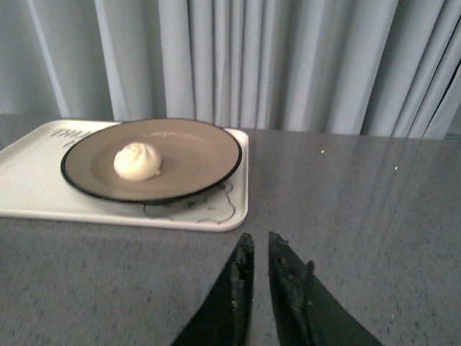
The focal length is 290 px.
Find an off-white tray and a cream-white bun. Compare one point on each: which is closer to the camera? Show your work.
Off-white tray: pixel (29, 181), depth ≈ 40.6 cm
Cream-white bun: pixel (137, 161), depth ≈ 35.7 cm
Compare the depths: 35.7 < 40.6
Closer: cream-white bun
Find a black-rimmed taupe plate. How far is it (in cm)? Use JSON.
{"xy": [195, 154], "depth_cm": 43.7}
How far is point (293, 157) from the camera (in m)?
0.50
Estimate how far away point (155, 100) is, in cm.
60.2
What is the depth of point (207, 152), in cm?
43.1
